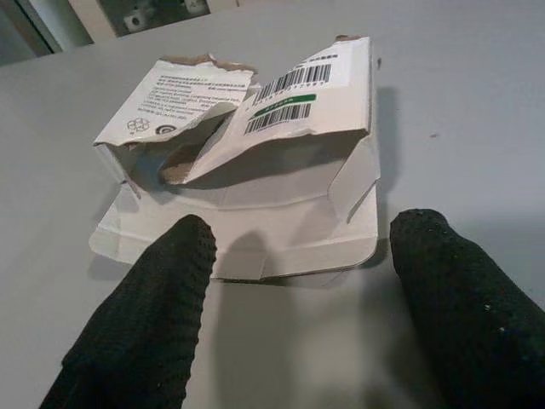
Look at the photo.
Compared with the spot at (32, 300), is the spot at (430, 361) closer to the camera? Yes.
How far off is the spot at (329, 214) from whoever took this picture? 123 mm or so.
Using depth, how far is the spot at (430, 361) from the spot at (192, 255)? About 64 mm apart.
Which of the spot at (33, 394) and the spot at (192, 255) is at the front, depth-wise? The spot at (192, 255), it seems.
